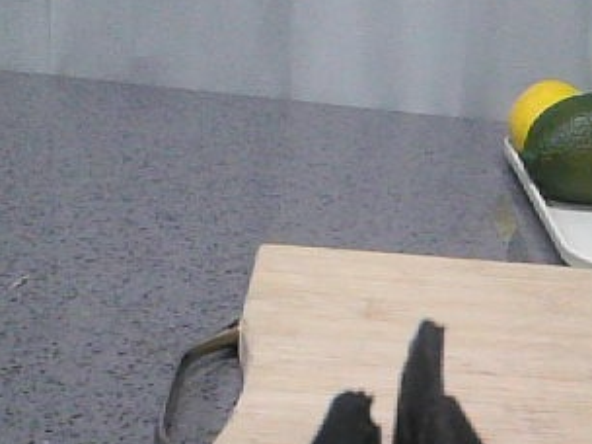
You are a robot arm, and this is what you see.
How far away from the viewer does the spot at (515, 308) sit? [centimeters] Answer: about 37.3 cm
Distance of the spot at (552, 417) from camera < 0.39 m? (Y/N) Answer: Y
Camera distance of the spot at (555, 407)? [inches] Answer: about 11.8 in
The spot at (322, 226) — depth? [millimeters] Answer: about 496 mm
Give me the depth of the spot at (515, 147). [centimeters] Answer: about 62.1 cm
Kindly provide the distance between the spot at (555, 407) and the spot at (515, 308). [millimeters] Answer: about 78 mm
